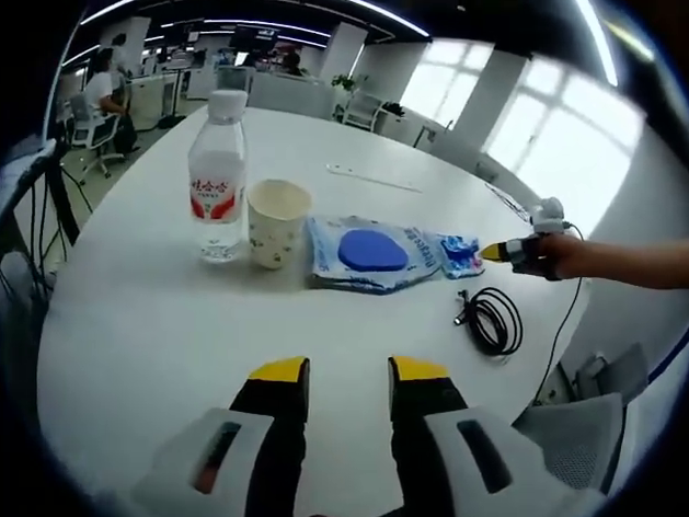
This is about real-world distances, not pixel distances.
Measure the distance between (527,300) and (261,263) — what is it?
0.56m

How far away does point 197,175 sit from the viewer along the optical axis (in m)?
0.15

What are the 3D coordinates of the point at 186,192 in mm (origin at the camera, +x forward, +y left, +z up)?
(293, 249, 104)

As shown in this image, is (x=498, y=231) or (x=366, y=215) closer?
(x=366, y=215)

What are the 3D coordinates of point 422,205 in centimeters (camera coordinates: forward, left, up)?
(54.1, -19.2, 13.2)

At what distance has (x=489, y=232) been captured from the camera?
0.61 meters

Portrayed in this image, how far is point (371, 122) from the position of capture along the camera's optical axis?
2.96 m

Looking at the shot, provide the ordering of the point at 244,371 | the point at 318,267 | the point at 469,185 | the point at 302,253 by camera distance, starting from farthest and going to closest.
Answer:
the point at 469,185 → the point at 302,253 → the point at 318,267 → the point at 244,371

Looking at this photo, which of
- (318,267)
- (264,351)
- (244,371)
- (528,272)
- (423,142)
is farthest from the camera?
(423,142)

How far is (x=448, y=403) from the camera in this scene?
0.226 feet

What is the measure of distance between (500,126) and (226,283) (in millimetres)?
3251

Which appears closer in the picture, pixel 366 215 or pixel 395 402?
pixel 395 402

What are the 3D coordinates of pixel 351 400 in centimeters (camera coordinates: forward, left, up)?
(17.8, -0.5, -12.6)

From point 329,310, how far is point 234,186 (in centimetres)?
15.5

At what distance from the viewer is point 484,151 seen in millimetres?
2386

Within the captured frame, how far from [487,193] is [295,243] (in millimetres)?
1280

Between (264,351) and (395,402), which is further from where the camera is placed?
(264,351)

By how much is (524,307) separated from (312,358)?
1.539ft

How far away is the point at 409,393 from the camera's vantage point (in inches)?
3.13

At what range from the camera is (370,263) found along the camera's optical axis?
0.977 feet

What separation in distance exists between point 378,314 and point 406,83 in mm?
5009

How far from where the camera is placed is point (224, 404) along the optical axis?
0.14 meters

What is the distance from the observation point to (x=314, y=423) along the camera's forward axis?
6.06 inches
